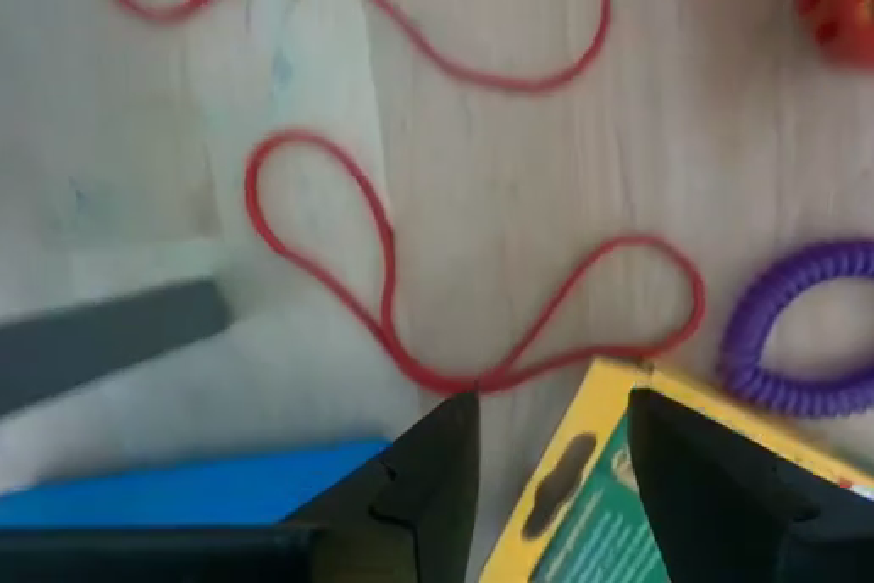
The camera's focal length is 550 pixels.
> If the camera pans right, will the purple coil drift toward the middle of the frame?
Yes.
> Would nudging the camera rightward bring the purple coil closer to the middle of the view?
Yes.
